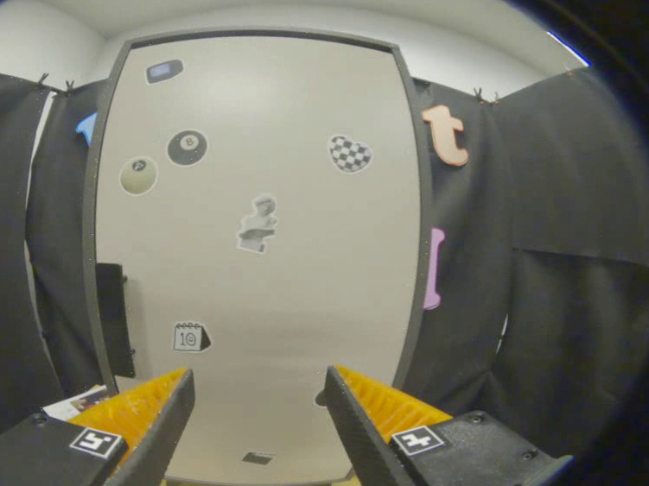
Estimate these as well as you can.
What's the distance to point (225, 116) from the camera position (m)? 0.267 meters
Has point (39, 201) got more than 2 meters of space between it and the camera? no
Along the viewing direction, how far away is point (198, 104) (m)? 0.260 meters
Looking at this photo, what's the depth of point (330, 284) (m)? 0.295 meters
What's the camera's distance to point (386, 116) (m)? 0.301 meters
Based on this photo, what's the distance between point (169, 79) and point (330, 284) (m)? 0.337 meters
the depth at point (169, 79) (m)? 0.251 meters
